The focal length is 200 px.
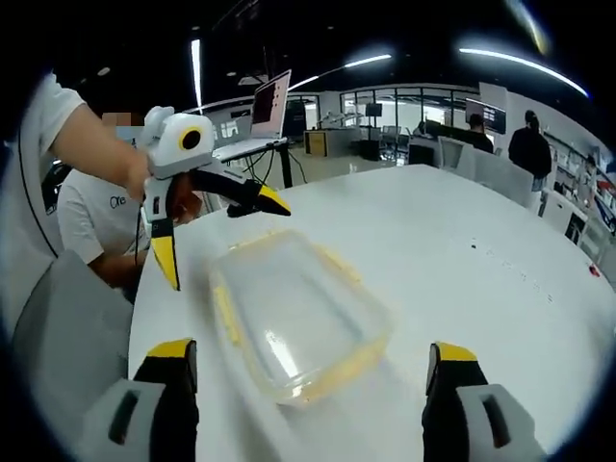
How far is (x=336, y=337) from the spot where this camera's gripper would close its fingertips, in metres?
0.086

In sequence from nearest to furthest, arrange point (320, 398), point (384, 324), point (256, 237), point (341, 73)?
1. point (320, 398)
2. point (384, 324)
3. point (256, 237)
4. point (341, 73)

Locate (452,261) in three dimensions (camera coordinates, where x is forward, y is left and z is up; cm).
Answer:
(27.6, -24.0, -2.4)

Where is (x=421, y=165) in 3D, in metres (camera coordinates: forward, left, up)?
(0.848, -0.563, 0.410)

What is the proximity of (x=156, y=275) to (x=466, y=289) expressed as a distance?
0.526 meters

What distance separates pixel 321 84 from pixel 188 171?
690.2 cm

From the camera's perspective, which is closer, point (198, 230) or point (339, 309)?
point (339, 309)

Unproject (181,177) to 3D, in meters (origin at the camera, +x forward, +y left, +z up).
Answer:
(0.200, 0.154, 0.084)

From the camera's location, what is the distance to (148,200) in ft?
0.517

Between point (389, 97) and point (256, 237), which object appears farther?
point (389, 97)

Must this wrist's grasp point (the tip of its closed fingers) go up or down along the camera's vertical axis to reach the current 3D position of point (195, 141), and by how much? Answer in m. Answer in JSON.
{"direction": "up", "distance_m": 0.171}

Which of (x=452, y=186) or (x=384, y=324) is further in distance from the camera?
(x=452, y=186)

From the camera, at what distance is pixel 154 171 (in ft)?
0.539

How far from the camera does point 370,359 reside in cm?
17.3

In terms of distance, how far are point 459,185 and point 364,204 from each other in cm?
49.5

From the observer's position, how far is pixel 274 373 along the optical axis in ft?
0.554

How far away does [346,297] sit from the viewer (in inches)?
9.64

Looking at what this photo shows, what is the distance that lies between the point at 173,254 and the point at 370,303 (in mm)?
219

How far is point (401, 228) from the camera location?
1.207ft

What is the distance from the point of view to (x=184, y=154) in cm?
17.3

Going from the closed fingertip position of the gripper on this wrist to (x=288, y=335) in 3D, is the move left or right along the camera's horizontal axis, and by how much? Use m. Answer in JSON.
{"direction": "left", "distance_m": 0.034}

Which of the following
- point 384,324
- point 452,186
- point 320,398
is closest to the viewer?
point 320,398

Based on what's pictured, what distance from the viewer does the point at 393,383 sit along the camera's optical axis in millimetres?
147

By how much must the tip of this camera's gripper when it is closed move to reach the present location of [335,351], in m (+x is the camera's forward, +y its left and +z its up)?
(0.058, -0.016, -0.052)

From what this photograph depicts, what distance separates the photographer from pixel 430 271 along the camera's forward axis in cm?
26.4

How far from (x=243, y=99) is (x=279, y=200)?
6.333 m

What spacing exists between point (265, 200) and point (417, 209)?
371 millimetres
